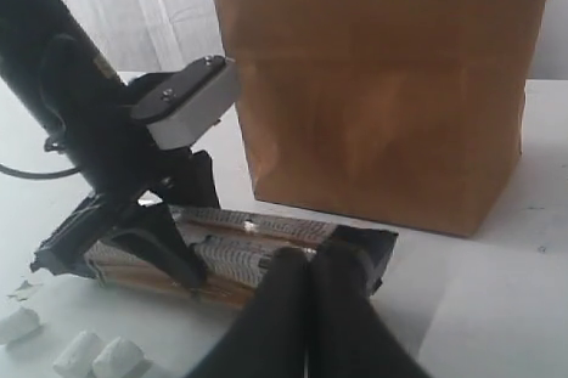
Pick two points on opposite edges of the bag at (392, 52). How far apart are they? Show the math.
Physical span ~ 24.6 cm
Opposite edges: (226, 52), (533, 52)
Span in the image = 533 - 226 = 307 px
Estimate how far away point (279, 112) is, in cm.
51.4
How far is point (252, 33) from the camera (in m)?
0.490
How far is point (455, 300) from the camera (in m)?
0.411
